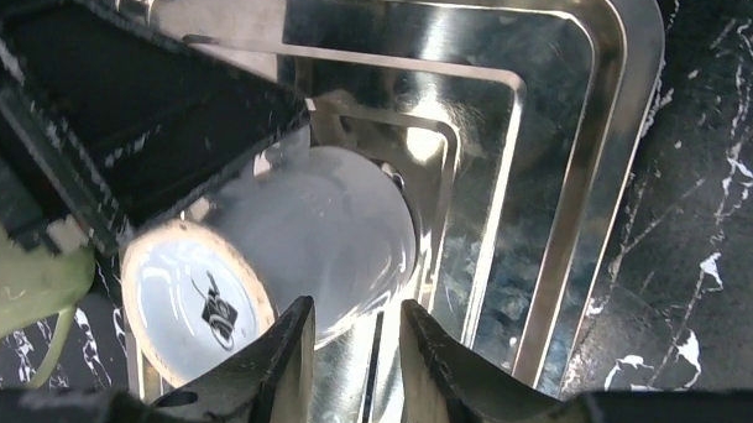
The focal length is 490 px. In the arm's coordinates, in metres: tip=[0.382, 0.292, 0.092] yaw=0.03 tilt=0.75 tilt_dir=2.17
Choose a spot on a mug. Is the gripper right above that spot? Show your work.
Mug: at (317, 226)
Where the gripper would land: (437, 247)
Error right in the picture ≈ -0.020 m
Error up in the picture ≈ 0.021 m
Picture right, in the arm's axes = (cos(yaw), sin(yaw)) = (cos(0.03), sin(0.03)) = (1.000, 0.030)
Picture up, in the arm's axes = (-sin(yaw), cos(yaw)) = (-0.030, 1.000)
Move = error right × picture right + error up × picture up = -0.020 × (1.000, 0.030) + 0.021 × (-0.030, 1.000) = (-0.021, 0.020) m
Target = tip + move = (0.382, 0.292) + (-0.021, 0.020) = (0.361, 0.312) m
Distance to move = √((-0.021)² + 0.020²) = 0.029 m
Lined up (within 0.02 m)? 0.029 ≥ 0.02, so no
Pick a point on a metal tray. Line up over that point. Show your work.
Metal tray: at (490, 71)
Where the gripper would land: (437, 247)
Error right in the picture ≈ 0.020 m
Error up in the picture ≈ 0.072 m
Picture right, in the arm's axes = (cos(yaw), sin(yaw)) = (cos(0.03), sin(0.03)) = (1.000, 0.030)
Picture up, in the arm's axes = (-sin(yaw), cos(yaw)) = (-0.030, 1.000)
Move = error right × picture right + error up × picture up = 0.020 × (1.000, 0.030) + 0.072 × (-0.030, 1.000) = (0.018, 0.073) m
Target = tip + move = (0.382, 0.292) + (0.018, 0.073) = (0.400, 0.365) m
Distance to move = √(0.018² + 0.073²) = 0.075 m
Already lined up (within 0.02 m)? 0.075 ≥ 0.02, so no
